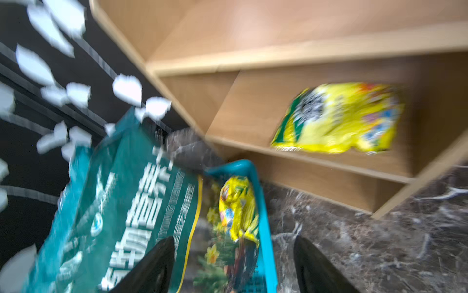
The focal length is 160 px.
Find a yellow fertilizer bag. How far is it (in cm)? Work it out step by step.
Pixel: (338, 116)
Edges: (337, 83), (337, 153)
Apparent span = 153 - 83 = 70 px
Real span ≈ 9.4 cm
Distance from the camera = focal length * real span / apparent span = 160 * 9.4 / 70 = 21.5 cm
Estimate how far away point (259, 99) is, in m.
0.32
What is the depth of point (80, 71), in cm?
49.4
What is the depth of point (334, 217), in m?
0.33
